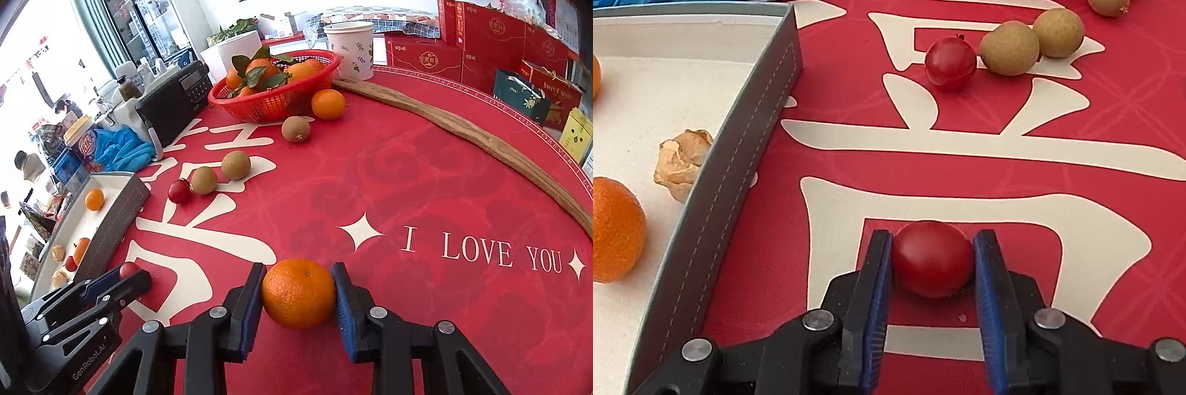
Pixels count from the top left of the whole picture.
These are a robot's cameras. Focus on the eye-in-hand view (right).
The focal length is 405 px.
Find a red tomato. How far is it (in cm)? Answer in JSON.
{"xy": [933, 258], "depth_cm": 10.8}
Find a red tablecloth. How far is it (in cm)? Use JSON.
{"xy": [1105, 153], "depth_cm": 16.3}
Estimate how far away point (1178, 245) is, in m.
0.135
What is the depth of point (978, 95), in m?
0.183
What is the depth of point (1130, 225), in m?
0.142
